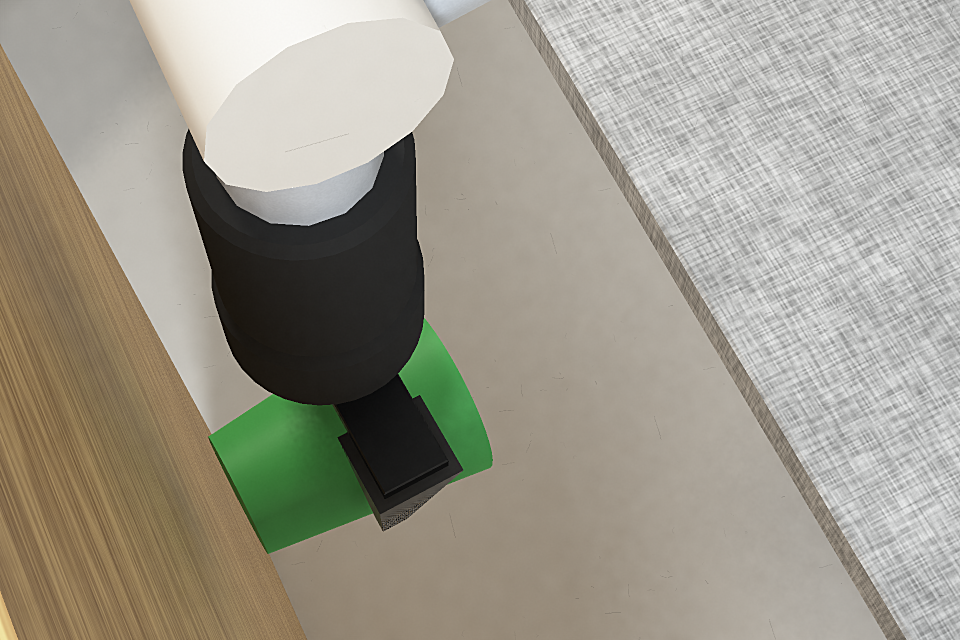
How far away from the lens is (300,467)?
60.8cm

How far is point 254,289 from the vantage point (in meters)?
0.431

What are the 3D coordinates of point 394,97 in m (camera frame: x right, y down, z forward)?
(-0.019, -0.050, 0.348)

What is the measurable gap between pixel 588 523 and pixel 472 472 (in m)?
0.913

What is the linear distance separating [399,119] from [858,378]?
1.518ft

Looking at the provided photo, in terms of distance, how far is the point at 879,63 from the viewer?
83.5 centimetres

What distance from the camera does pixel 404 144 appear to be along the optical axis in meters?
0.418

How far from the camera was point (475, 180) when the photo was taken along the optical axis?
1687 mm

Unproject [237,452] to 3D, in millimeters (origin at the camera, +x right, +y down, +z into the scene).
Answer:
(-96, 52, 611)

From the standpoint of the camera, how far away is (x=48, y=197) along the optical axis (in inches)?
25.51

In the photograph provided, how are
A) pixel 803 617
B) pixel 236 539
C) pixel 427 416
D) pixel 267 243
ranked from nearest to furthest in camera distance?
1. pixel 267 243
2. pixel 427 416
3. pixel 236 539
4. pixel 803 617

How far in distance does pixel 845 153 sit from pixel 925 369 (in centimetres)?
12.5

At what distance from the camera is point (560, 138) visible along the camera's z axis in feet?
5.596

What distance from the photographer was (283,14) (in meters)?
0.315

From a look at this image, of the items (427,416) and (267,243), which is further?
(427,416)

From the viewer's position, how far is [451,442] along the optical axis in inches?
24.37

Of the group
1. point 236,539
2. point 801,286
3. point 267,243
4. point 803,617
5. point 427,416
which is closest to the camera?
point 267,243

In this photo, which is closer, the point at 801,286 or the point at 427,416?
the point at 427,416

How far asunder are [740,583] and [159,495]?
3.524 ft

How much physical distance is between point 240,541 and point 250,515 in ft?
1.306

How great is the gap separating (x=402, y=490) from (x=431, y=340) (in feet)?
0.414

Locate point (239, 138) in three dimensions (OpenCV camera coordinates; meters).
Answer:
(-0.052, -0.039, 0.334)
